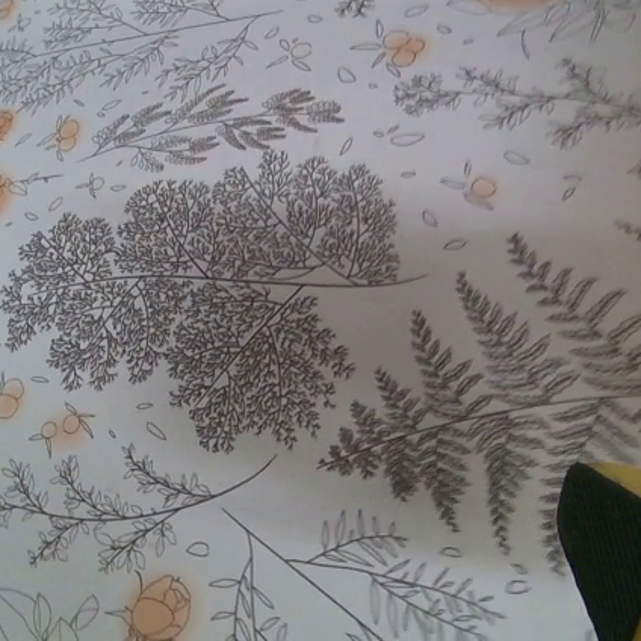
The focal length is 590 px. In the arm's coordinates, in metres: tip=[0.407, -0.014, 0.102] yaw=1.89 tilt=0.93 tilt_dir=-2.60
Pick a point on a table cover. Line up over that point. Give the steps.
Table cover: at (307, 232)
Going straight down, the gripper lands at: (354, 521)
Offset right in the picture: about -0.008 m
Offset up in the picture: about 0.092 m
Picture right, in the arm's axes = (cos(yaw), sin(yaw)) = (cos(1.89), sin(1.89)) = (-0.314, 0.949)
Picture up, in the arm's axes = (-sin(yaw), cos(yaw)) = (-0.949, -0.314)
Move = offset right * picture right + offset up * picture up = -0.008 * (-0.314, 0.949) + 0.092 * (-0.949, -0.314) = (-0.085, -0.036) m
Goal = tip + move = (0.407, -0.014) + (-0.085, -0.036) = (0.322, -0.050) m
Distance to move = sqrt((-0.085)^2 + (-0.036)^2) = 0.092 m
Lined up to begin with (within 0.02 m)? 0.092 >= 0.02, so no
